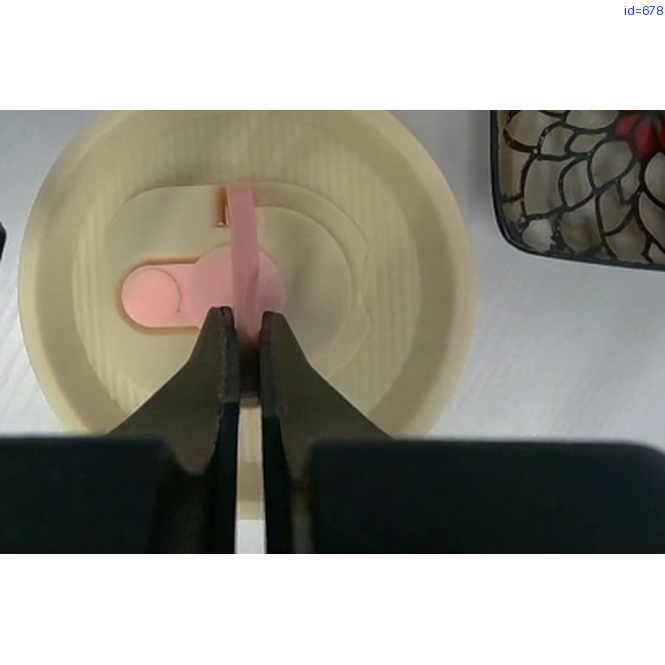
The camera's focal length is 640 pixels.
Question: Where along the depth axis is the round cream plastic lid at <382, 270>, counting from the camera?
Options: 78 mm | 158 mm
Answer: 158 mm

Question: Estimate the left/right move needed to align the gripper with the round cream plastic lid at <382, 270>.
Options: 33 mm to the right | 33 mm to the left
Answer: 33 mm to the right

